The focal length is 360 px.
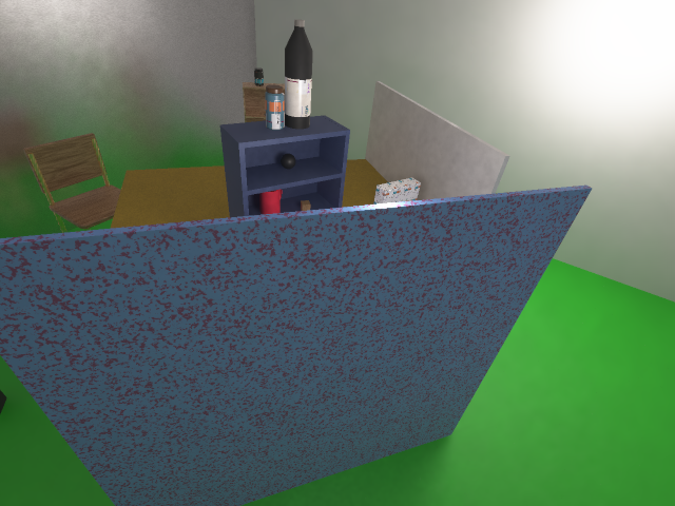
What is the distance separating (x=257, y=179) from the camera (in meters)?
1.242

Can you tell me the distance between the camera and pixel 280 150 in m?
1.348

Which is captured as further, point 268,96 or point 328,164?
point 328,164

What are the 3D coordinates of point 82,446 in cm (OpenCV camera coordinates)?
(-68.6, 52.1, 95.7)

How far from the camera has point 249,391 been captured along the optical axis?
105.4 cm

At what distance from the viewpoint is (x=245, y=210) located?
1.207m

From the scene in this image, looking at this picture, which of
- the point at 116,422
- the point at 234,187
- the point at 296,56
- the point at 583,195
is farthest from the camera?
the point at 234,187

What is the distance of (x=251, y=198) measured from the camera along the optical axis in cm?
139.7

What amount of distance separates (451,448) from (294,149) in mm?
1632

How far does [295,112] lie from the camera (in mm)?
1184

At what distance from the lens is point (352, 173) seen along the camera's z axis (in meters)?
2.178

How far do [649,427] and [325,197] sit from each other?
2218 mm

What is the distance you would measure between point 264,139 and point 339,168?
342mm

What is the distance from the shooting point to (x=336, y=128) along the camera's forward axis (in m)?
1.264

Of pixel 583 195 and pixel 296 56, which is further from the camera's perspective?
pixel 296 56

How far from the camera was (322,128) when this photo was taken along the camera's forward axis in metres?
1.249

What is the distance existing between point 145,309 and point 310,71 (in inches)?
33.77

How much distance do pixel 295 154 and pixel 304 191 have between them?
0.175m

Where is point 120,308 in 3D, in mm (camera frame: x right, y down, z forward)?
(-448, 115, 736)

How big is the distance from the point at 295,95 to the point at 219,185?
35.92 inches

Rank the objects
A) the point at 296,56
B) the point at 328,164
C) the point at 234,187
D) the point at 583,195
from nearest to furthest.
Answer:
the point at 583,195 → the point at 296,56 → the point at 234,187 → the point at 328,164

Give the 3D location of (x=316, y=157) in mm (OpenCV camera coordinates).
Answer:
(-84, -389, 1449)

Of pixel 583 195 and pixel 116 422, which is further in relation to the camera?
pixel 583 195
